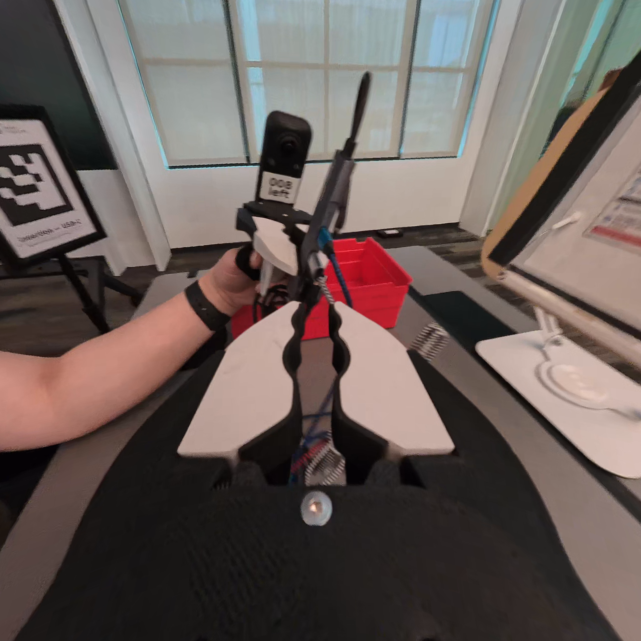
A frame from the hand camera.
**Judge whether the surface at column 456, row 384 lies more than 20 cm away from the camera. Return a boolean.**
True

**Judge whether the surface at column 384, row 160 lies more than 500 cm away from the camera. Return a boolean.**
False

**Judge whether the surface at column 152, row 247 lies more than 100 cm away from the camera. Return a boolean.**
True

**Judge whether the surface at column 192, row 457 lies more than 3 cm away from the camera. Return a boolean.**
True

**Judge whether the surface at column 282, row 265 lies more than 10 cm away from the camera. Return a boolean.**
True

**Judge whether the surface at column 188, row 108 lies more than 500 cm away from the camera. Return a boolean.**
False

